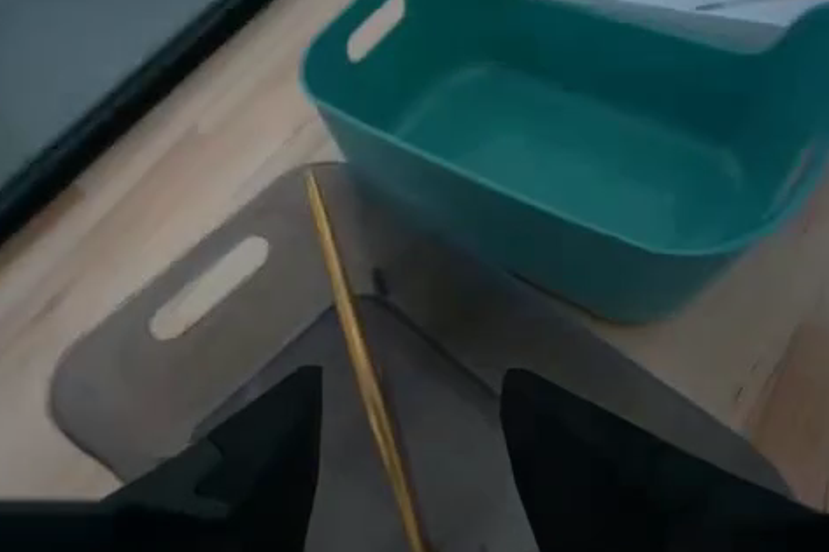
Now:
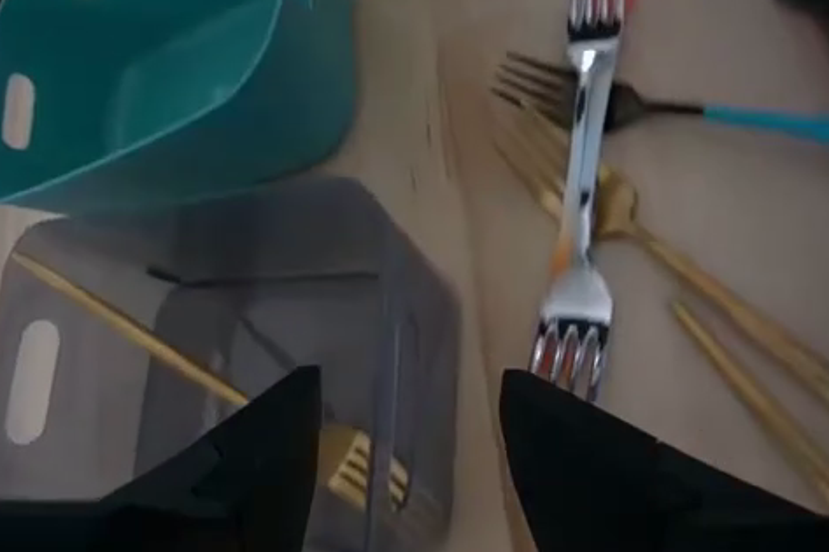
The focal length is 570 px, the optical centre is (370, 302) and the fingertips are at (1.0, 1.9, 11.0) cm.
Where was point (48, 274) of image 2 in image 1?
[320, 211]
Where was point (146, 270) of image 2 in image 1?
[373, 267]
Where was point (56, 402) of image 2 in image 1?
[210, 318]
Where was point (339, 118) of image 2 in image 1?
[657, 308]
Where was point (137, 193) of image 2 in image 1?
[423, 199]
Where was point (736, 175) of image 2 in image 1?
out of view
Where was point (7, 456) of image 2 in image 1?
[135, 340]
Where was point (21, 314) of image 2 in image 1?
[260, 223]
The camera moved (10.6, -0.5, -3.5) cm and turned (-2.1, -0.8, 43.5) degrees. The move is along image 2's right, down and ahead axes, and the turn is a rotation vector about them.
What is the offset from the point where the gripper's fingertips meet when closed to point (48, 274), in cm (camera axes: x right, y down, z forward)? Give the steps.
Same point in image 1: (320, 211)
Lens distortion: small
Corrected for the turn = (320, 211) rotated by (2.1, 0.8, -43.5) degrees = (270, 248)
Shift in x = 270 - 48 = 222 px
Pixels from centre = 270 - 370 = -100 px
Depth = (focal length * move right - pixels from centre * move ahead) / shift = (570 * 10.6 - (-100) * (-3.5)) / 222 = (6042 - 350) / 222 = 5692 / 222 = 25.6 cm
Right of the camera = (x - centre x) * depth / focal length = (48 - 370) * 25.6 / 570 = -14.5 cm
Down from the camera = (y - centre y) * depth / focal length = (274 - 302) * 25.6 / 570 = -1.3 cm
Offset = (right, down, depth) - fingertips = (-14.5, -1.3, 25.6) - (1.0, 1.9, 11.0) = (-15.5, -3.2, 14.6) cm
Between the fingers? no
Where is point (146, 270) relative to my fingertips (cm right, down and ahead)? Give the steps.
Same point in image 1: (373, 267)
Lens distortion: small
Corrected for the turn = (373, 267) rotated by (2.1, 0.8, -43.5) degrees = (348, 253)
Shift in x = 348 - 146 = 202 px
Pixels from centre = 348 - 370 = -22 px
Depth = (focal length * move right - pixels from centre * move ahead) / shift = (570 * 10.6 - (-22) * (-3.5)) / 202 = (6042 - 77) / 202 = 5965 / 202 = 29.5 cm
Right of the camera = (x - centre x) * depth / focal length = (146 - 370) * 29.5 / 570 = -11.6 cm
Down from the camera = (y - centre y) * depth / focal length = (270 - 302) * 29.5 / 570 = -1.7 cm
Offset = (right, down, depth) - fingertips = (-11.6, -1.7, 29.5) - (1.0, 1.9, 11.0) = (-12.6, -3.6, 18.5) cm
Between the fingers? no
